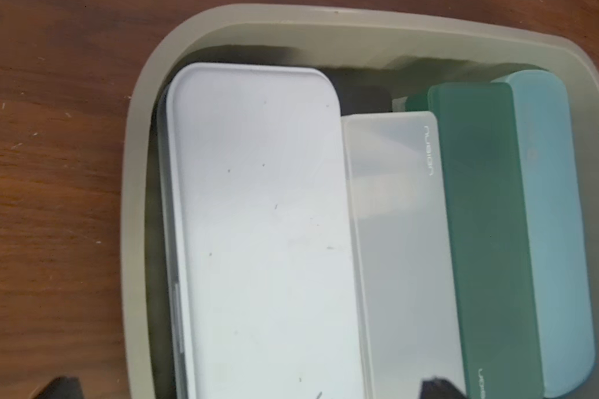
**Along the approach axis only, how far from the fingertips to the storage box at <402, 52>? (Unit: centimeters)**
Approximately 19.2 centimeters

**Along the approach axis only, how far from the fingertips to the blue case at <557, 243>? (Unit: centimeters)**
Approximately 16.7 centimeters

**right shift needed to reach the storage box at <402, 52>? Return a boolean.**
True

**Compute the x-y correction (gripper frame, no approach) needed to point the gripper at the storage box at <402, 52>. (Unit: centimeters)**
Right: 10.0 centimeters; up: 2.9 centimeters

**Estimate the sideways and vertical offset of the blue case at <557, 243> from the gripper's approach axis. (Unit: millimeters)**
Right: 227 millimeters; down: 96 millimeters

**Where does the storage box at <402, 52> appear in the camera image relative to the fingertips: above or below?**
Above

